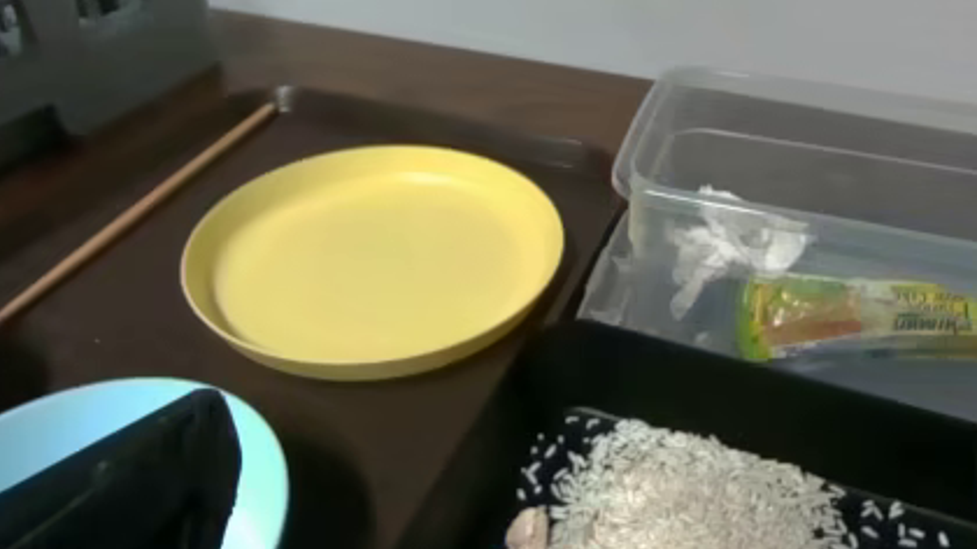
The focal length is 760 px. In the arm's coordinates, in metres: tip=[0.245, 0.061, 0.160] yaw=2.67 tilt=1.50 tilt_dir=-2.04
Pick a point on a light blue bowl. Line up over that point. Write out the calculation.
Light blue bowl: at (45, 429)
Spot straight below the gripper: below the picture
Offset right in the picture ~ -0.175 m
Offset up in the picture ~ 0.106 m
Picture right, in the arm's axes = (cos(yaw), sin(yaw)) = (cos(2.67), sin(2.67)) = (-0.891, 0.454)
Picture up, in the arm's axes = (-sin(yaw), cos(yaw)) = (-0.454, -0.891)
Move = offset right * picture right + offset up * picture up = -0.175 * (-0.891, 0.454) + 0.106 * (-0.454, -0.891) = (0.108, -0.174) m
Goal = tip + move = (0.245, 0.061) + (0.108, -0.174) = (0.353, -0.113) m
Length of the move = sqrt(0.108**2 + (-0.174)**2) = 0.205 m
Lined up to begin with (within 0.02 m)? 0.205 >= 0.02, so no
